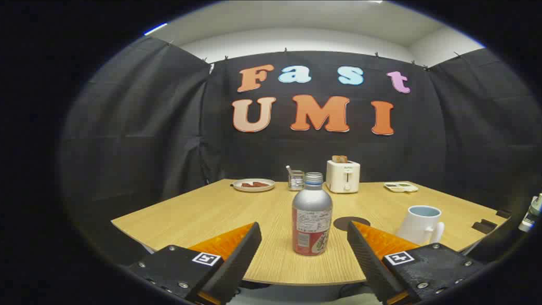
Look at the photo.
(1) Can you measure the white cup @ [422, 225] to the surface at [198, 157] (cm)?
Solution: 115 centimeters
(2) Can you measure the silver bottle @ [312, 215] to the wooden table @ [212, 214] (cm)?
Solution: 34 centimeters
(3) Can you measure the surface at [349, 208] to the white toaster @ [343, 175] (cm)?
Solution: 19 centimeters
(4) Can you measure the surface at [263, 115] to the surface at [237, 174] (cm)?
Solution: 43 centimeters
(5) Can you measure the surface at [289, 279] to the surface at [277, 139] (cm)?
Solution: 82 centimeters
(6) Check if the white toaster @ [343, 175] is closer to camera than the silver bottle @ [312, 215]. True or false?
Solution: False
